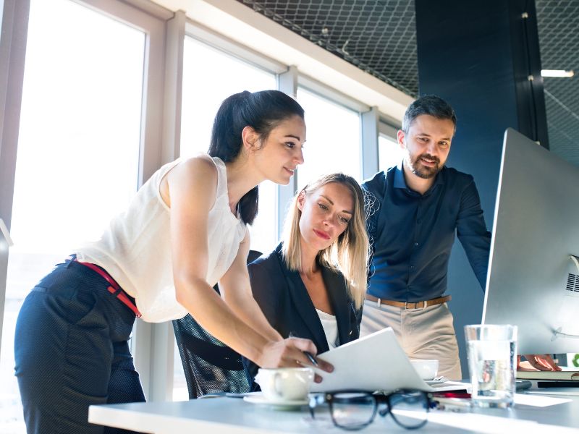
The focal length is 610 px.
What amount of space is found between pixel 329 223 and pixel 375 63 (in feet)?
8.45

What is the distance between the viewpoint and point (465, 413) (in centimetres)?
79

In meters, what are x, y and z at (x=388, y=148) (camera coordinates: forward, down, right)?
(4.76, -0.54, 0.77)

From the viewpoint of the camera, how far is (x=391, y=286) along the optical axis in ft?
7.18

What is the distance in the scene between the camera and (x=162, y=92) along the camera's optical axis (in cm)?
303

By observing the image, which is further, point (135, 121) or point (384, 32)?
point (384, 32)

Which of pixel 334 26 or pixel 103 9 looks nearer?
pixel 103 9

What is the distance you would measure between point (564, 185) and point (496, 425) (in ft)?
2.28

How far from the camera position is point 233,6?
3248 millimetres

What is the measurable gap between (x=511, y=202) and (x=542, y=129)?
5.65ft

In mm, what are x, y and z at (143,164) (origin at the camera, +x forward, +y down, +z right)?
(2883, -249, -693)

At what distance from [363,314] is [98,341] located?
123 centimetres

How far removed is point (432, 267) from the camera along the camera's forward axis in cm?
221

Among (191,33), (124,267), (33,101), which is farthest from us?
(191,33)

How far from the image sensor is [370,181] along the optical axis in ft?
7.56

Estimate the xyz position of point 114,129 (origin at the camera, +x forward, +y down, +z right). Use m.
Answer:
(2.84, -0.41, -0.82)

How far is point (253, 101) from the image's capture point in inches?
58.4

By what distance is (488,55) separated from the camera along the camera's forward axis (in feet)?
8.61

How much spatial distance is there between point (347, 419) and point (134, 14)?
108 inches

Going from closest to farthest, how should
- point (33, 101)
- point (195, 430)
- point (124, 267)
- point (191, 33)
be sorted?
point (195, 430)
point (124, 267)
point (33, 101)
point (191, 33)

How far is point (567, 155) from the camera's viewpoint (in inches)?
235

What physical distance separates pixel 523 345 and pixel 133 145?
86.4 inches

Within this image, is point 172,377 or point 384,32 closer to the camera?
point 172,377
